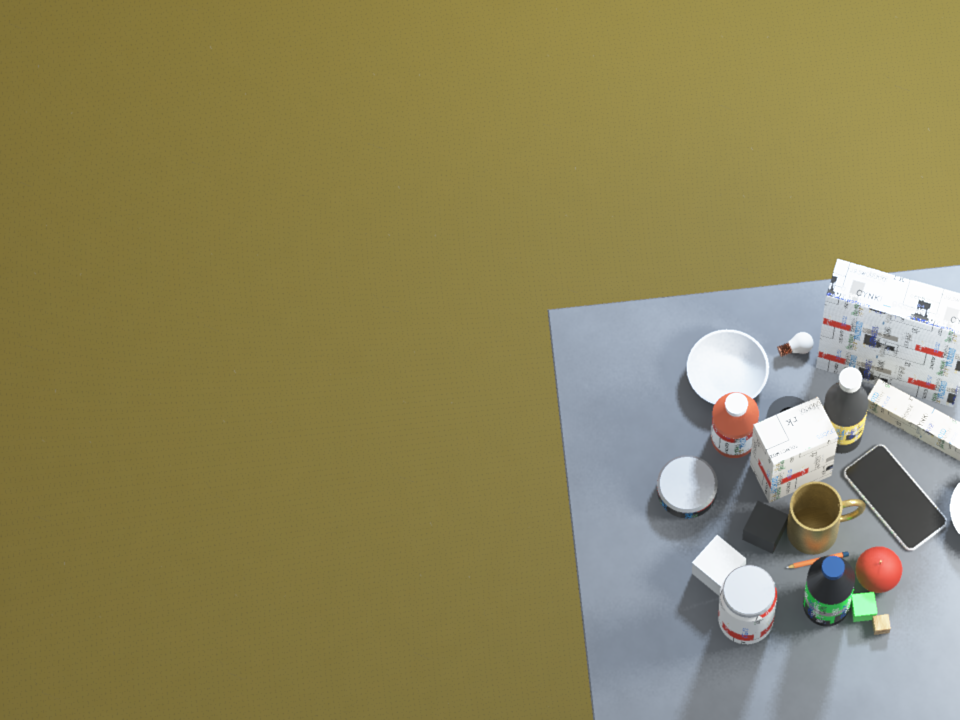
* **width of the mug in scene:** 0.1 metres.
* **the phone seen at <895, 497> distance from the box seen at <793, 449>:** 0.2 metres.
* **the phone range from camera:** 4.5 metres.
* **the mug range from camera:** 4.5 metres.
